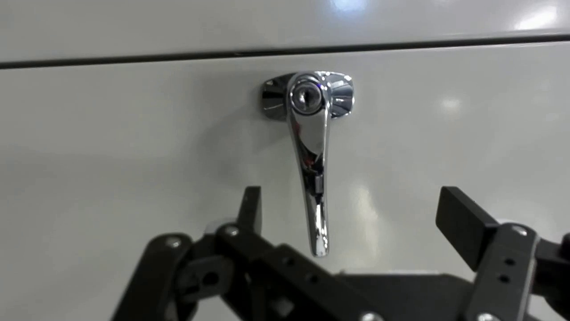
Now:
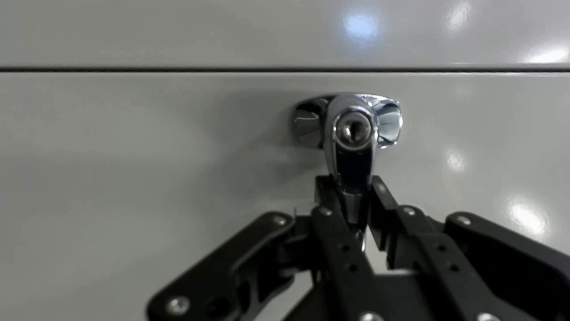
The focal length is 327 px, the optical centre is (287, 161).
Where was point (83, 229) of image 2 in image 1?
[60, 220]
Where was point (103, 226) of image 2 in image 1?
[80, 217]
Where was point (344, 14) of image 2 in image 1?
out of view
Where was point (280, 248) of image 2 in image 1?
on the gripper
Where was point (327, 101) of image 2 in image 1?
[289, 77]
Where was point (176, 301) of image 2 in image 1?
on the gripper
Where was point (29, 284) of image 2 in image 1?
[12, 276]
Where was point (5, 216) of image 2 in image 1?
out of view
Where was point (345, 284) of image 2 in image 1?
on the gripper
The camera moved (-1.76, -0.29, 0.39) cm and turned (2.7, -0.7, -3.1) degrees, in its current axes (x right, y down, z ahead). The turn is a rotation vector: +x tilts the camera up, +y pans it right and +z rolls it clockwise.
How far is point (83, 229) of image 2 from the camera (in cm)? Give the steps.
In image 1: (60, 220)
Lens distortion: small
Without the rotation = (60, 220) rotated by (-2.7, 0.7, 3.1) degrees = (61, 223)
Shift in x = 61 - 83 = -22 px
Pixels from centre = 61 - 287 = -226 px
Depth = (focal length · move right - pixels from centre · move ahead) / shift = (327 · (-1.76) - (-226) · 0.39) / (-22) = (-575.52 - (-88.14)) / (-22) = -487.38 / (-22) = 22.2 cm
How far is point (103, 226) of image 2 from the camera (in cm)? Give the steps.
In image 1: (80, 217)
Lens distortion: small
Without the rotation = (80, 217) rotated by (-2.7, 0.7, 3.1) degrees = (81, 221)
Shift in x = 81 - 103 = -22 px
Pixels from centre = 81 - 287 = -206 px
Depth = (focal length · move right - pixels from centre · move ahead) / shift = (327 · (-1.76) - (-206) · 0.39) / (-22) = (-575.52 - (-80.34)) / (-22) = -495.18 / (-22) = 22.5 cm
